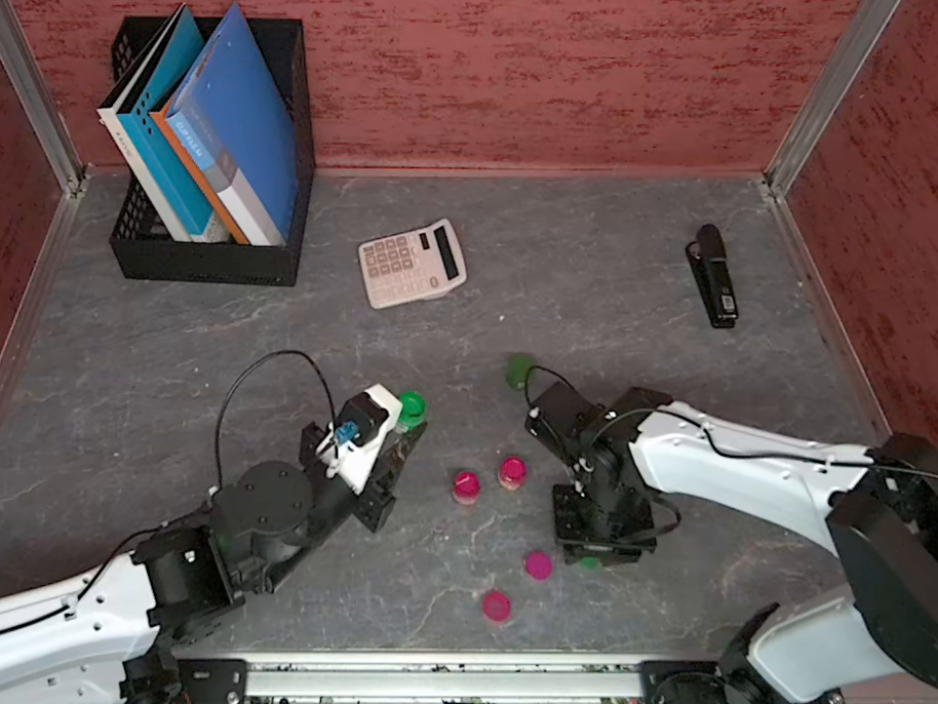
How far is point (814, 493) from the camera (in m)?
0.485
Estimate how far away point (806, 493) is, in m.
0.491
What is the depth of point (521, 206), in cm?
119.9
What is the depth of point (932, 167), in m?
0.928
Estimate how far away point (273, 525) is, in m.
0.539
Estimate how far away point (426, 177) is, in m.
1.231
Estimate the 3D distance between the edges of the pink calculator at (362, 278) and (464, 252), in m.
0.152
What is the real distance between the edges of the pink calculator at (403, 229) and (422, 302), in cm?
12.4
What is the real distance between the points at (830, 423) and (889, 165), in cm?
36.0
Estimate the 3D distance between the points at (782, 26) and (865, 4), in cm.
10.1
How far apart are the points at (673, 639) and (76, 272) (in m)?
0.926
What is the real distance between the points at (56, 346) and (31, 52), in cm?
43.0
